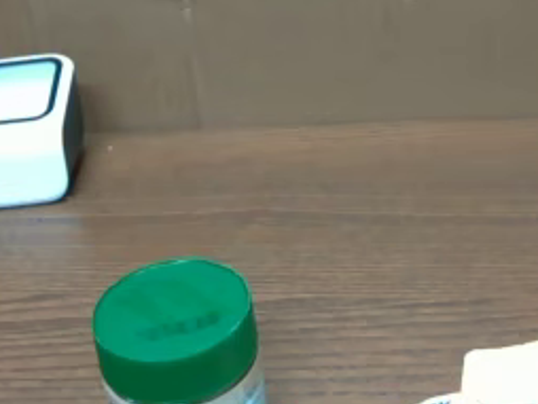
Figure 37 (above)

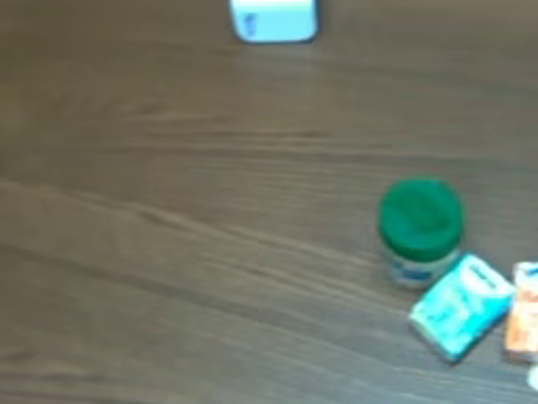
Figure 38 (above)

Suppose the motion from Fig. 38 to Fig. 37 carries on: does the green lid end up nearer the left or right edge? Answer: left
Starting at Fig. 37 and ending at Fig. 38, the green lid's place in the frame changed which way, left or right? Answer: right
